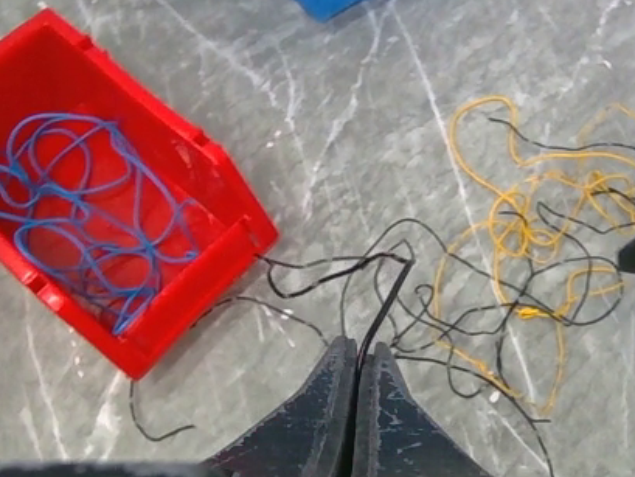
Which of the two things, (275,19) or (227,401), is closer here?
(227,401)

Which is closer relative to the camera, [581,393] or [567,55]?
[581,393]

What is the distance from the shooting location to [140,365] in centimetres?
37.7

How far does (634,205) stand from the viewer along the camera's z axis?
1.564ft

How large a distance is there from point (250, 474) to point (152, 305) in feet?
1.026

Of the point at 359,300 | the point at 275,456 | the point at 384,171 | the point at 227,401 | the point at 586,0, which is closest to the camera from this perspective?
the point at 275,456

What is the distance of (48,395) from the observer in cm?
40.1

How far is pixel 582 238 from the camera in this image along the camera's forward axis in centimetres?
46.3

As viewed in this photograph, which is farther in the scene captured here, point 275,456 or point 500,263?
point 500,263

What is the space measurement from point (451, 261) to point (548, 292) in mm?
71

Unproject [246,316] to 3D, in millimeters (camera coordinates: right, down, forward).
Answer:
(-44, 49, 427)

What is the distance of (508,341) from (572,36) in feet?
0.872

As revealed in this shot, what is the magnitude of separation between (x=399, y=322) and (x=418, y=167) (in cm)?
11.6

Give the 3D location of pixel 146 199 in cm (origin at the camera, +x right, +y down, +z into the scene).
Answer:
(-10.8, -2.4, 44.7)

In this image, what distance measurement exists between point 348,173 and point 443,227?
2.98 inches

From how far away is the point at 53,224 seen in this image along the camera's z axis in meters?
0.430

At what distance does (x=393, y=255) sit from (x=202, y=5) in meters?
0.236

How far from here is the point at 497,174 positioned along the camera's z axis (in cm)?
47.8

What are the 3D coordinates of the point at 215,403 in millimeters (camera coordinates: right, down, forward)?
(-60, 99, 404)

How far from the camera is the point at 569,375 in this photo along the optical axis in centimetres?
42.4

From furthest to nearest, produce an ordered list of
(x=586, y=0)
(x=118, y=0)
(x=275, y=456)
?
(x=586, y=0) → (x=118, y=0) → (x=275, y=456)

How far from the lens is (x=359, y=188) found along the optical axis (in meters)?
0.466

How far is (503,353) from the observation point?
0.427 metres
